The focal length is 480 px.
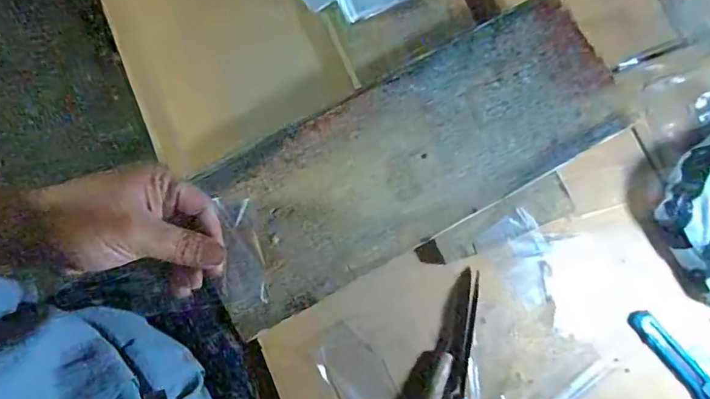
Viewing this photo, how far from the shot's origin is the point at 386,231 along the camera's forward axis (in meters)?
0.494

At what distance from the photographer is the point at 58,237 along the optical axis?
28.3 centimetres

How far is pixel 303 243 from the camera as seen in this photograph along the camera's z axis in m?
0.485

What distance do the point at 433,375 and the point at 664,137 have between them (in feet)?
1.340

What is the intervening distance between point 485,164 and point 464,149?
26 millimetres

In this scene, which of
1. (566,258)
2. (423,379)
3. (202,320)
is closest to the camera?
(202,320)

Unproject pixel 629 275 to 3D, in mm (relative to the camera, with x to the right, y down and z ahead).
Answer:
(323, 91, 577)

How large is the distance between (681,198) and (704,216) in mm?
28

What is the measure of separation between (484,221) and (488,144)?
0.270 ft

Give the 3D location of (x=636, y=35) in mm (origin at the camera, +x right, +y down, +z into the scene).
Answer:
(353, -205, 633)

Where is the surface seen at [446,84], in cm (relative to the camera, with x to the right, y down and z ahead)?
(9.7, -12.2, 52.8)

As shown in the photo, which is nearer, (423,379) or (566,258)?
(423,379)

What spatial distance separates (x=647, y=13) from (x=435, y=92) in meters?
0.331

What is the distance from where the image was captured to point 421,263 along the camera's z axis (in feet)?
1.737

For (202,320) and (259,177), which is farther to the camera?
(259,177)

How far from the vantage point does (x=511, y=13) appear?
0.560 metres

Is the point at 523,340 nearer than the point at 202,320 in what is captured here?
No

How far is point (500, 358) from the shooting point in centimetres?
51.8

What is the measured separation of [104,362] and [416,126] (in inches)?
14.33

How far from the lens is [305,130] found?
511mm

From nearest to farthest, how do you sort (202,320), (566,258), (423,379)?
(202,320) < (423,379) < (566,258)

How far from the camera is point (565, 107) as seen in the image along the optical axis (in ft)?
1.738

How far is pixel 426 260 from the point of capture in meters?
0.530
